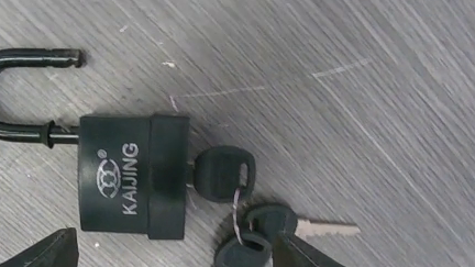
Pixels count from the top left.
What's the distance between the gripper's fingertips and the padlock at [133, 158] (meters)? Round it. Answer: 0.05 m
